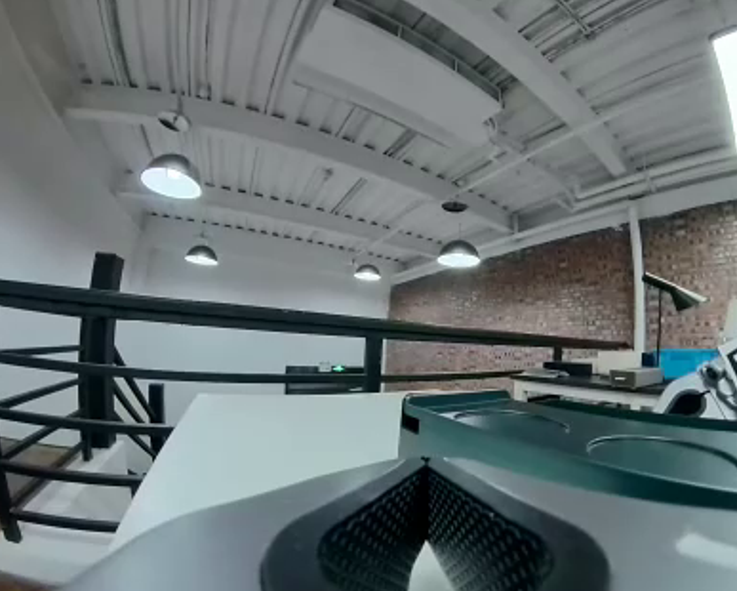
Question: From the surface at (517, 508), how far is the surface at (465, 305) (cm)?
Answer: 412

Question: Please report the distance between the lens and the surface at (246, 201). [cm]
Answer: 353

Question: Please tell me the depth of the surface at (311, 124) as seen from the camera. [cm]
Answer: 240

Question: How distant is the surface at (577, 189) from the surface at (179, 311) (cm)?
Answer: 336

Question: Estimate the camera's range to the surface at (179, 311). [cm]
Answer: 81

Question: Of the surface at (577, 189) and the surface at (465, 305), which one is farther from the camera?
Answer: surface at (465, 305)

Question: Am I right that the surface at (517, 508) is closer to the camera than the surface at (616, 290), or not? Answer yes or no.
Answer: yes

